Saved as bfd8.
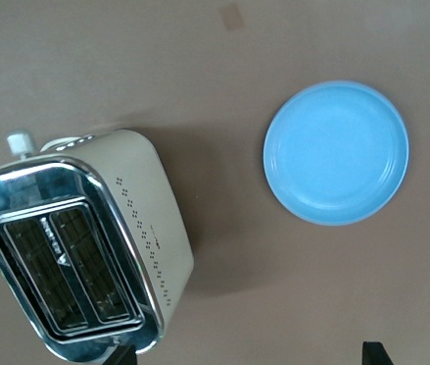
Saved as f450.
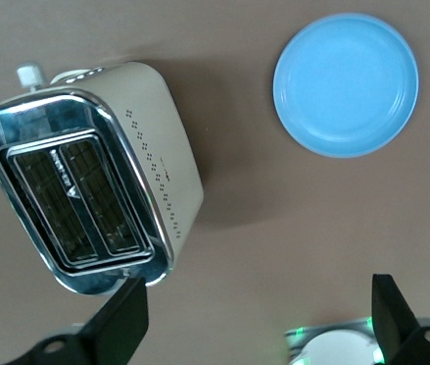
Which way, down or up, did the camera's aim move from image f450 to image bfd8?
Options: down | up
up
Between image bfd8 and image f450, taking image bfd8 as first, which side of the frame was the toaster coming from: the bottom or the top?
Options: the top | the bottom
the bottom
